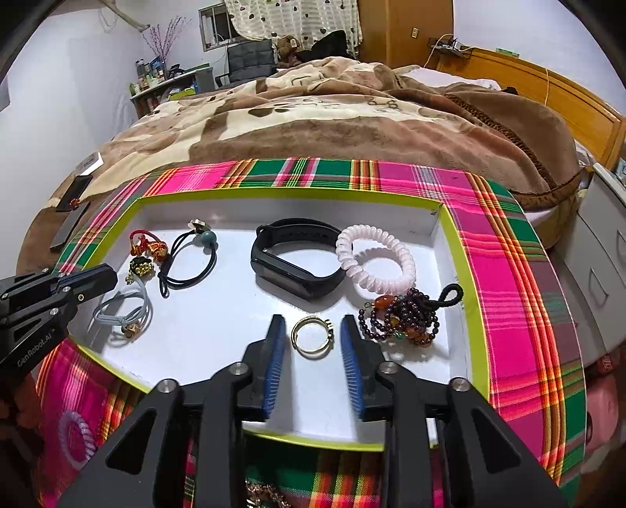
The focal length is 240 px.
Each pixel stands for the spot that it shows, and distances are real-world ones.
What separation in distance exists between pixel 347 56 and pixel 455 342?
2.529 meters

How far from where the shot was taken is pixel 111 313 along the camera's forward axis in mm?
144

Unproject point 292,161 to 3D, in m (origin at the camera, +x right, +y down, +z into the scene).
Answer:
(-0.022, -0.118, 0.265)

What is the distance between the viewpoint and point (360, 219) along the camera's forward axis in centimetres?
17.3

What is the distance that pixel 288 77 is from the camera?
0.912 meters

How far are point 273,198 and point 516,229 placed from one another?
0.780 ft

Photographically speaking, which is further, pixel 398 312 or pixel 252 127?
pixel 252 127

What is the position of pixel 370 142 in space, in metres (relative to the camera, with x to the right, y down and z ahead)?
(0.122, -0.248, 0.443)

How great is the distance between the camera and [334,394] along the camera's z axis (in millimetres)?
109

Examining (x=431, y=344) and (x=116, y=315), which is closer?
(x=431, y=344)

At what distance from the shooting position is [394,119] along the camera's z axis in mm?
520

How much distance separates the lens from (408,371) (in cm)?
7.5

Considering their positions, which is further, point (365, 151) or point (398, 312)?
point (365, 151)

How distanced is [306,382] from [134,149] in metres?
0.823

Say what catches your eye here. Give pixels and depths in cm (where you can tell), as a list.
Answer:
- purple spiral tie (76, 434)
- gold chain (266, 492)
- black fitness band (297, 274)
- gold ring (313, 336)
- pink spiral hair tie (376, 258)
- plaid cloth (509, 254): 15.7 cm

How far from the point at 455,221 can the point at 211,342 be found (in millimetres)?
213

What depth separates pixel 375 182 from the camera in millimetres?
226

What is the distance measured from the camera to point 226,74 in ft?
5.488
